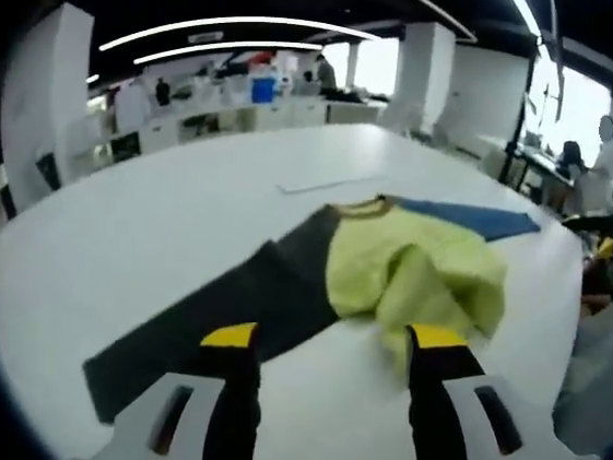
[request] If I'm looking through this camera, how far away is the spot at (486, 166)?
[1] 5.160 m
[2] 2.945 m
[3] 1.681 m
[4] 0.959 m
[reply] 3
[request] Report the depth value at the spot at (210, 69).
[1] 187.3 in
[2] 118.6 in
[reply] 1
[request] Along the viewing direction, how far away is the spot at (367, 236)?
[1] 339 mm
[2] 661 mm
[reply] 1
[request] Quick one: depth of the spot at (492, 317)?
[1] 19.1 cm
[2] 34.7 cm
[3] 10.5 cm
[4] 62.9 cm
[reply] 1
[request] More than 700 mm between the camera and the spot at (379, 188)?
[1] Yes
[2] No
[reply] 2
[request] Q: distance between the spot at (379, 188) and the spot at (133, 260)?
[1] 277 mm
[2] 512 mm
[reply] 2
